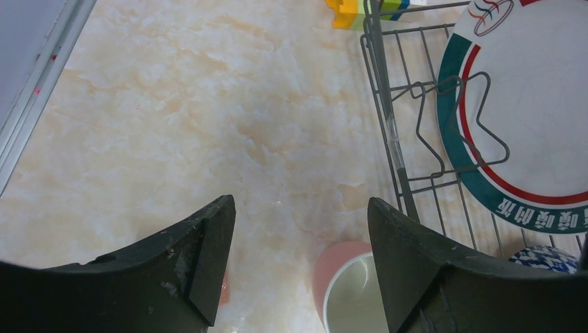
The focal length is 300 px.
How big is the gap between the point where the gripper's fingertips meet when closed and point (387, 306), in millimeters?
59

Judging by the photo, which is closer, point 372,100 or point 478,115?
point 478,115

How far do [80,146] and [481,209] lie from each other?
0.430 m

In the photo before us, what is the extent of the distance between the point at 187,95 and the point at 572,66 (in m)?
0.333

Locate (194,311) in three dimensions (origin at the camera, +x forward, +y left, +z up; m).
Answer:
(0.095, 0.033, -0.046)

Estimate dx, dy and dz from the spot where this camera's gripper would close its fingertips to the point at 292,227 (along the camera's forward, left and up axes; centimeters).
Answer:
(16.1, 0.7, -4.4)

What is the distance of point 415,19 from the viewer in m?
0.348

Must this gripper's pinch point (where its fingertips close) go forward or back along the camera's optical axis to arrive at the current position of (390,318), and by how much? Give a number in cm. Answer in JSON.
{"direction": "back", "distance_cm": 3.8}

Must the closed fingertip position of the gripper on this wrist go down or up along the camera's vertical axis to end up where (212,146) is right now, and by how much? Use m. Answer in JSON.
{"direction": "up", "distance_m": 0.040}

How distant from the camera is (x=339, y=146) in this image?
0.324m

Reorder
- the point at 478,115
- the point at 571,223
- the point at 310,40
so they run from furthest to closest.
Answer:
the point at 310,40 > the point at 478,115 > the point at 571,223

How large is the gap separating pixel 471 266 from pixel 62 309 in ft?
0.261

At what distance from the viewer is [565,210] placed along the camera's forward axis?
238 millimetres

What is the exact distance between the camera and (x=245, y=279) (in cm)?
29.9

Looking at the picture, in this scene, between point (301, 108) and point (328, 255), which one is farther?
point (301, 108)

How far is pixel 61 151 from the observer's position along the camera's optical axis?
0.290 metres

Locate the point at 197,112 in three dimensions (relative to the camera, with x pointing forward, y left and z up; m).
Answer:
(0.309, 0.105, 0.056)

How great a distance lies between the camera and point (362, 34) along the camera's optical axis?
340mm

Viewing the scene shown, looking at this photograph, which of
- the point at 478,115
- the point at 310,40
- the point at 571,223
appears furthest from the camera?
the point at 310,40

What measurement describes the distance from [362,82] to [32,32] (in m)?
0.347

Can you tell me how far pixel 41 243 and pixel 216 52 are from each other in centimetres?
25.2

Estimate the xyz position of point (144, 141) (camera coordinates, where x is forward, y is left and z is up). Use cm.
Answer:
(30.0, 15.6, 2.6)

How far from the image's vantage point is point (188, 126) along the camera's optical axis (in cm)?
30.7

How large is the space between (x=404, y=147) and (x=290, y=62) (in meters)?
0.157

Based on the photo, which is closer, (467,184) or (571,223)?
(571,223)

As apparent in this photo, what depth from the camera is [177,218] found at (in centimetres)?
29.7

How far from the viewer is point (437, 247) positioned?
3.33 inches
